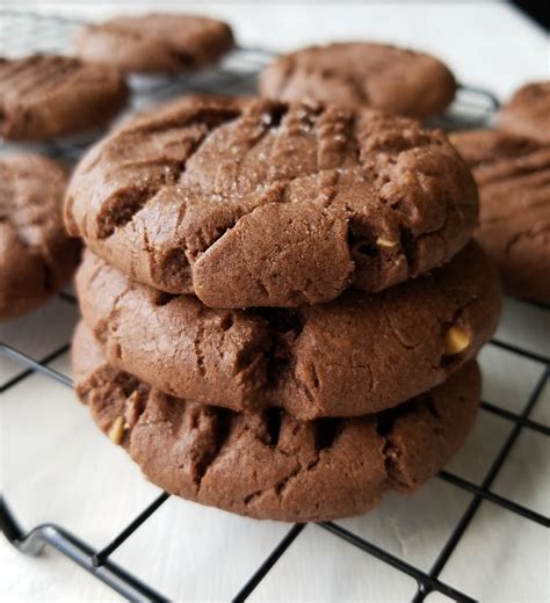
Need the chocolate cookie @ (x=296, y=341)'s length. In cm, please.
6.5 cm

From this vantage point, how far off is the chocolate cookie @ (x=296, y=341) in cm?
18.0 cm

